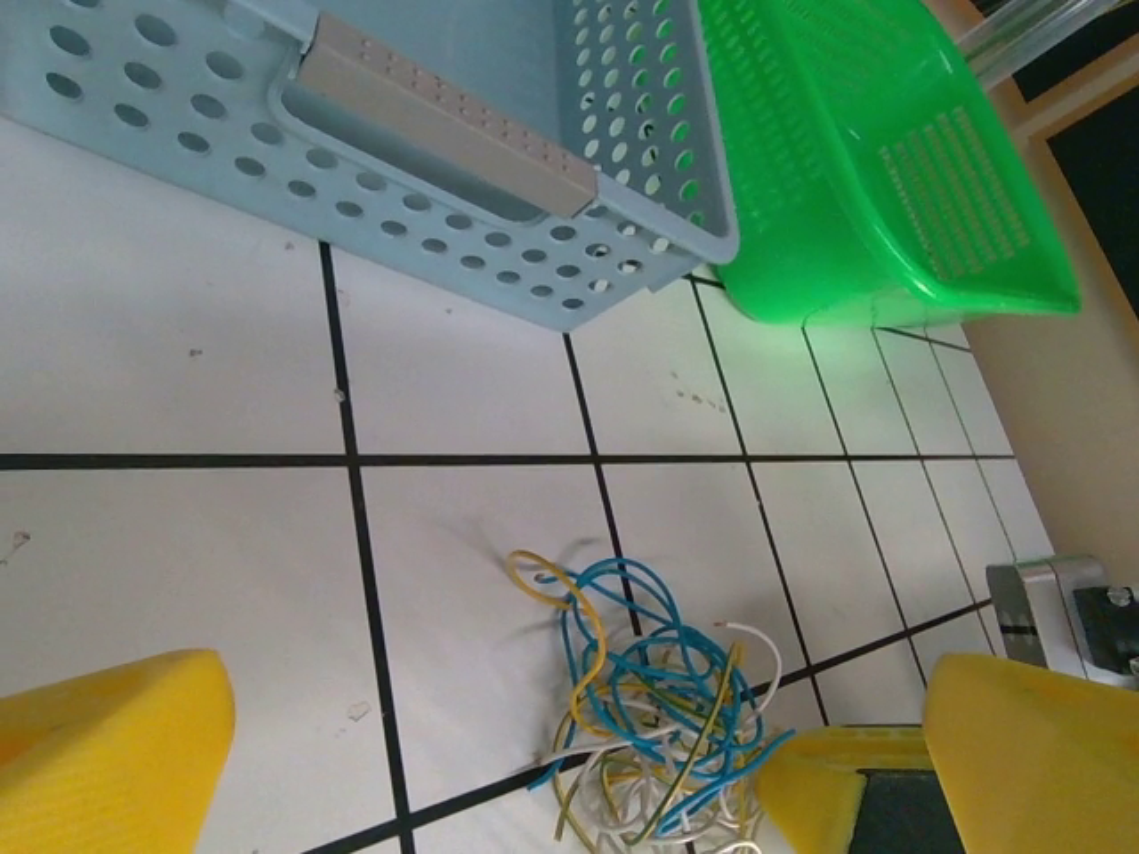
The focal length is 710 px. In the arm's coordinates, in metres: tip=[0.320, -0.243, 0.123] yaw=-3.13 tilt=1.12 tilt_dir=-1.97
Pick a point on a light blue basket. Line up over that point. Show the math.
Light blue basket: at (184, 89)
Spot straight below the gripper: (277, 747)
Gap right in the picture ~ -0.067 m
Gap up in the picture ~ 0.140 m
Picture right, in the arm's axes = (cos(yaw), sin(yaw)) = (cos(-3.13), sin(-3.13)) = (-1.000, -0.012)
Picture up, in the arm's axes = (-sin(yaw), cos(yaw)) = (0.012, -1.000)
Move = gap right * picture right + gap up * picture up = -0.067 * (-1.000, -0.012) + 0.140 * (0.012, -1.000) = (0.069, -0.139) m
Goal = tip + move = (0.320, -0.243) + (0.069, -0.139) = (0.389, -0.382) m
Distance to move = sqrt(0.069**2 + (-0.139)**2) = 0.155 m
Lined up before moving (within 0.02 m)? 0.155 >= 0.02, so no
